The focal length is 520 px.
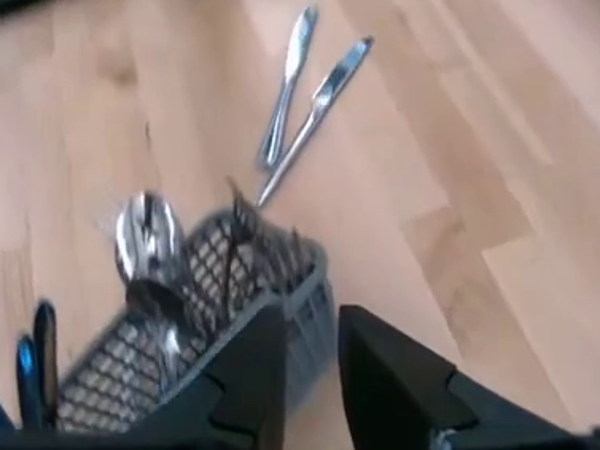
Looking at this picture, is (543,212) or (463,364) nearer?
(463,364)

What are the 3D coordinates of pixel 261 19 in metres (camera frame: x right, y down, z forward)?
(-0.044, -0.229, 0.582)

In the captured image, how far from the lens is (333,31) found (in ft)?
1.824

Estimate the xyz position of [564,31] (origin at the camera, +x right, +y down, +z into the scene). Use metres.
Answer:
(0.247, -0.182, 0.507)

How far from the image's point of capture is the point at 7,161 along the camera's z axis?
1.785ft

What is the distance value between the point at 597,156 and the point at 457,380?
0.434 m

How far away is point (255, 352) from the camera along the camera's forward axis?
7.9cm

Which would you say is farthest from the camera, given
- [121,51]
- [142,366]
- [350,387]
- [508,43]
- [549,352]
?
[121,51]

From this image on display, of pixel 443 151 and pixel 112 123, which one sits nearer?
pixel 443 151

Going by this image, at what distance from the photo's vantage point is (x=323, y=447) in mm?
362

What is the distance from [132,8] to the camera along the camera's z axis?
632mm

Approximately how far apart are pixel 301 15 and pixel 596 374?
44.3cm

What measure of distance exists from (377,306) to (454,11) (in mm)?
325

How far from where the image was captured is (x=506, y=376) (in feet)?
1.205

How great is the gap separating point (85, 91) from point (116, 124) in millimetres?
75

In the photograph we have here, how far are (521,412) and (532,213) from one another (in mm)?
393

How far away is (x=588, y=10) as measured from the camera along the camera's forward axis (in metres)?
0.514

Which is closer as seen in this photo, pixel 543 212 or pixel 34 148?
pixel 543 212

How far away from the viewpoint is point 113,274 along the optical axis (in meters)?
0.454

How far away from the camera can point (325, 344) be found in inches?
13.77

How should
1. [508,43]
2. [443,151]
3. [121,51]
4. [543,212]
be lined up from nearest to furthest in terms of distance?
[543,212]
[443,151]
[508,43]
[121,51]

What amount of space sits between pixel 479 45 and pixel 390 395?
1.669 ft

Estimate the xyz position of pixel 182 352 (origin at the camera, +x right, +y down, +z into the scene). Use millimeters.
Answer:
(-65, 70, 277)
